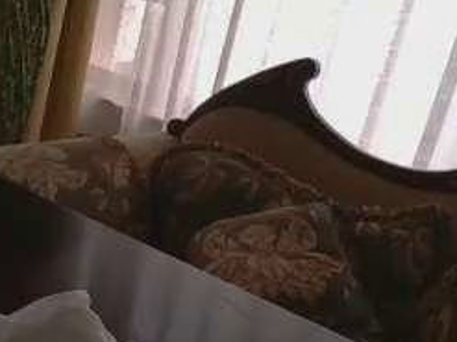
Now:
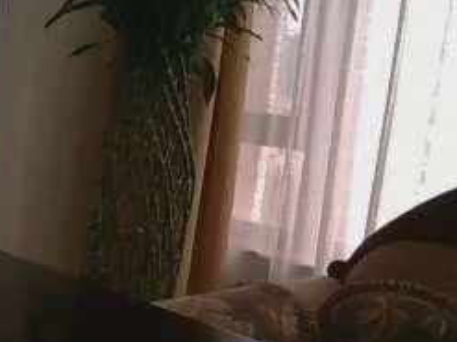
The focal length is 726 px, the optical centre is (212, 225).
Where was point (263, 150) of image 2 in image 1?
[125, 0]
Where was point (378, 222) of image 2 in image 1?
[224, 82]
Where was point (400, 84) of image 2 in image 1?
out of view
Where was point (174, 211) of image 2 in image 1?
[28, 56]
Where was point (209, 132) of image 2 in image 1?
out of view
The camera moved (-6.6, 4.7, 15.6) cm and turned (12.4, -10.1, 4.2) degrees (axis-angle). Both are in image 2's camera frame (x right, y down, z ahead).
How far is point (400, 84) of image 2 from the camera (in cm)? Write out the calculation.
In image 1: out of view, so can't triangulate
Depth ≈ 232.9 cm
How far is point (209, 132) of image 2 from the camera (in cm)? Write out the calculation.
In image 1: out of view, so can't triangulate
Depth ≈ 269.6 cm
